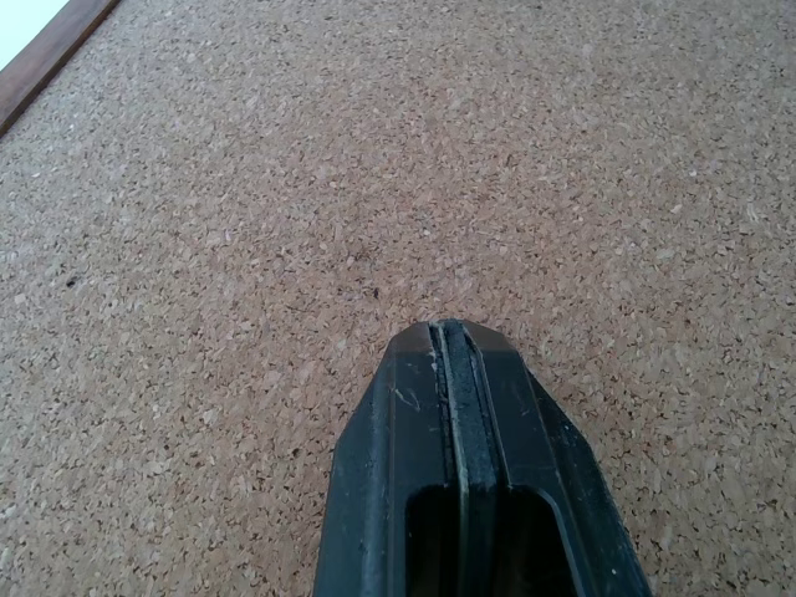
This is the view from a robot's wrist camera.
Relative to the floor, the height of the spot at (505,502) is 3.7 cm.
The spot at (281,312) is 0.0 cm above the floor.
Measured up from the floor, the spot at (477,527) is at 3.4 cm.
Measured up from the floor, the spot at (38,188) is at 0.0 cm.
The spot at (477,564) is 3.0 cm above the floor.
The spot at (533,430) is 3.4 cm above the floor.
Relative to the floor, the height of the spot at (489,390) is 3.2 cm.
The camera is 10.1 cm above the floor.
